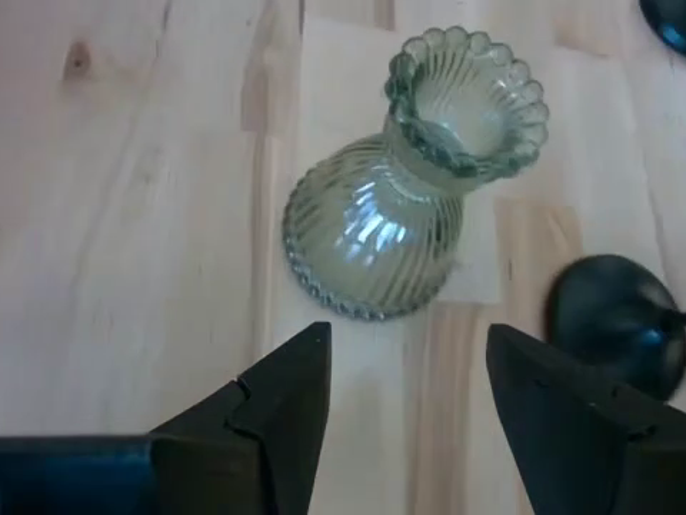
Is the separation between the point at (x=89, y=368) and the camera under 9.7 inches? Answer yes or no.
Yes
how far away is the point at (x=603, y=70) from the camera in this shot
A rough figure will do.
9 inches
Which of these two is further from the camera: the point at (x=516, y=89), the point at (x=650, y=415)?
The point at (x=516, y=89)
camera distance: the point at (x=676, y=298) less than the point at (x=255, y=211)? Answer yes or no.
No
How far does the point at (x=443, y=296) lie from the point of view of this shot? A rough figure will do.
7 inches
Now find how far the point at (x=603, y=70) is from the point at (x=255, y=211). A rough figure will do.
8 inches
